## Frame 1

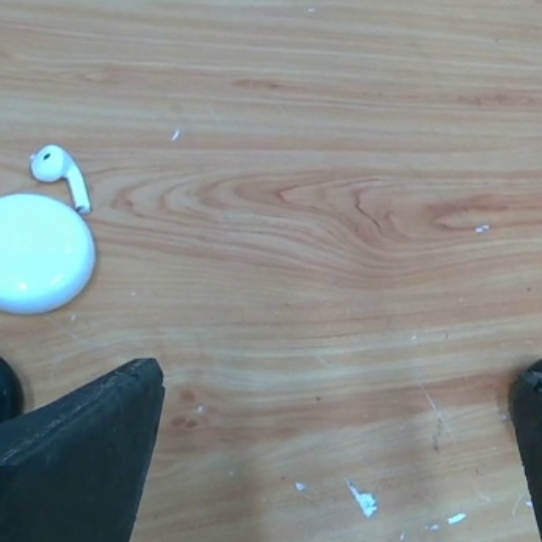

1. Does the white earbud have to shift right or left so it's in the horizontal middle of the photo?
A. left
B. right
B
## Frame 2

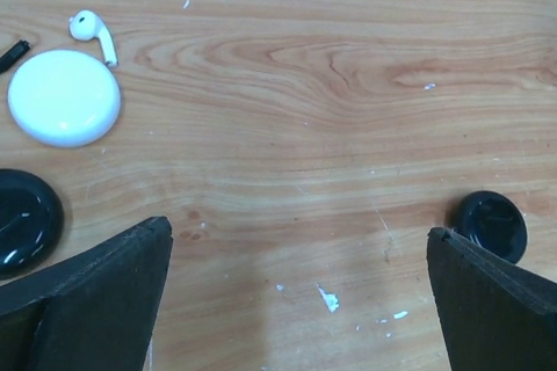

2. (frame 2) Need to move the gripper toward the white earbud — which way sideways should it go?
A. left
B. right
A
